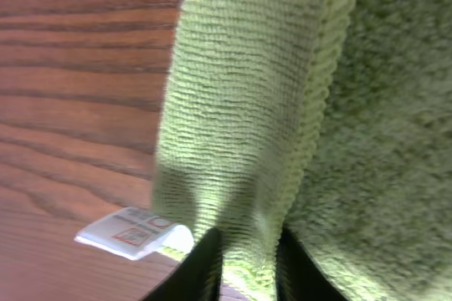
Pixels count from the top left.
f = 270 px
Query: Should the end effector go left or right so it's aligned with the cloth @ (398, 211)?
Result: The answer is right.
